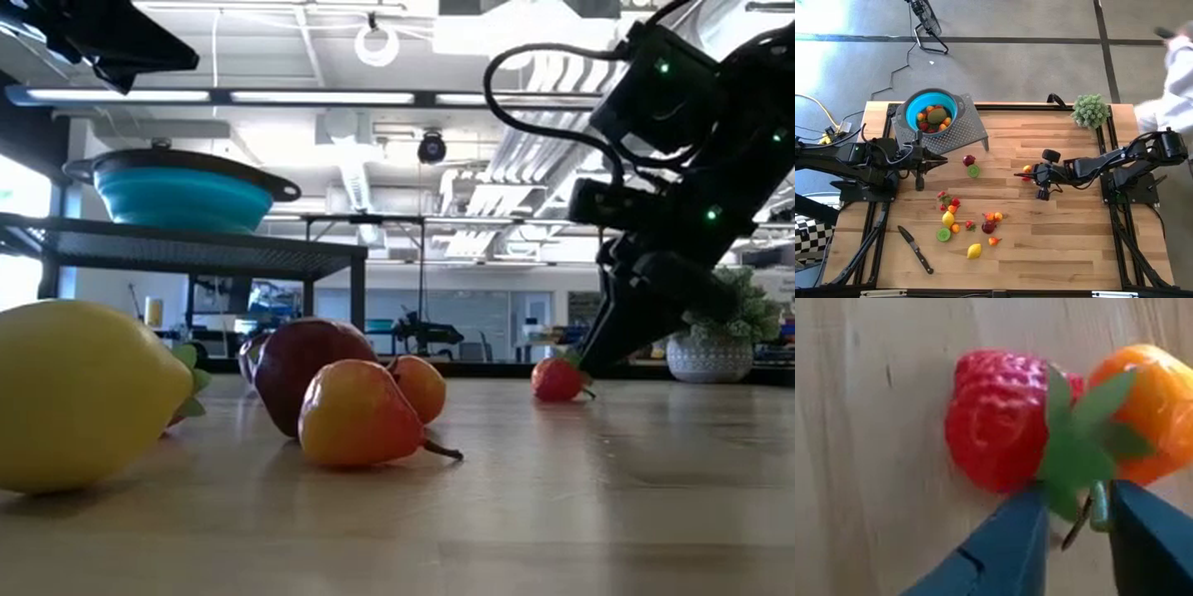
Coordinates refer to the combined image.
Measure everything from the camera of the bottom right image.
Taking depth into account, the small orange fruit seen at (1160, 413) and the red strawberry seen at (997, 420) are 3.4 cm apart.
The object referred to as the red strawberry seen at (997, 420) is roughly 3.2 cm long.
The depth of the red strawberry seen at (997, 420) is 11.4 cm.
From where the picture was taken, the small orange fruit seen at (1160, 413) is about 11.3 cm away.
